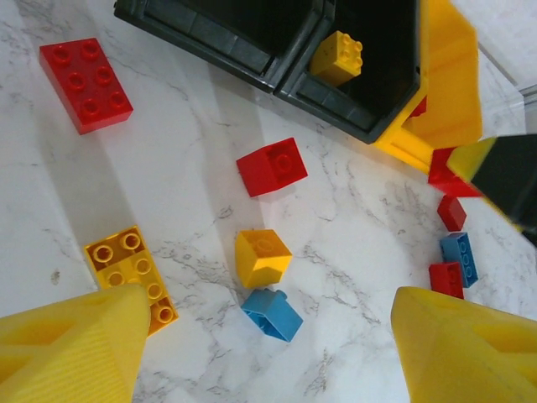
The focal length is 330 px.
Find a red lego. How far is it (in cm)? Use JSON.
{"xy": [79, 71], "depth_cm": 18.8}
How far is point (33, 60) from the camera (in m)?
0.194
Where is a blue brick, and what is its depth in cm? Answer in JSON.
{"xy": [265, 306], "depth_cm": 22.8}
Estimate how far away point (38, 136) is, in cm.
19.0
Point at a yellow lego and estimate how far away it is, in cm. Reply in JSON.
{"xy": [263, 258], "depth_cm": 22.9}
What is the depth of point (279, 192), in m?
0.285
